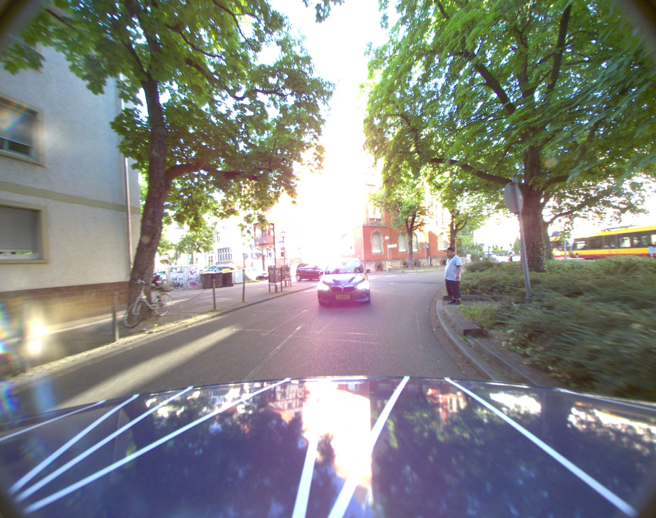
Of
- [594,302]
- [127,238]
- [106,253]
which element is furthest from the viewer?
[127,238]

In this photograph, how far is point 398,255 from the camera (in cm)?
2869

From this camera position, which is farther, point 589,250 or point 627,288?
point 589,250

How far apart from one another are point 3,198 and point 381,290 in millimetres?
13343

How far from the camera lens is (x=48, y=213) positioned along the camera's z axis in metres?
7.26

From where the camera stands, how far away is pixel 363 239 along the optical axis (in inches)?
1010

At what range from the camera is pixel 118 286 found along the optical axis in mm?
8920

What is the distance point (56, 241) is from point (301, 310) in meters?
8.19

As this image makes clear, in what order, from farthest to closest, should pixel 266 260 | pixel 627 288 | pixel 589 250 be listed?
1. pixel 266 260
2. pixel 589 250
3. pixel 627 288

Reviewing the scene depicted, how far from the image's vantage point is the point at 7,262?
656cm

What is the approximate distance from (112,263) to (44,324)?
104 inches

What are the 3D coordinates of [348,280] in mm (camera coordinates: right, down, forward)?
(661, 650, 7761)

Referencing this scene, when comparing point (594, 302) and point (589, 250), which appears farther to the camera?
point (589, 250)

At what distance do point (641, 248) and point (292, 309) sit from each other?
111 feet

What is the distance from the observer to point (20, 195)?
6.69 meters

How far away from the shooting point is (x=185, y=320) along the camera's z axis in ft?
23.0

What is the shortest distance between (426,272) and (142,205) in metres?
21.8

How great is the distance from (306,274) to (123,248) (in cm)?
1191

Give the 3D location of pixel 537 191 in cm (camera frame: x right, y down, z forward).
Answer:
(799, -267, 883)

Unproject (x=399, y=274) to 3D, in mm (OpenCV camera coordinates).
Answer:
(6720, 1221, 22041)

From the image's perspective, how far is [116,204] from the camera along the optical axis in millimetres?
9010

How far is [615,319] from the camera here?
270cm

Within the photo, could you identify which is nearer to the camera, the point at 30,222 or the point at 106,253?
the point at 30,222
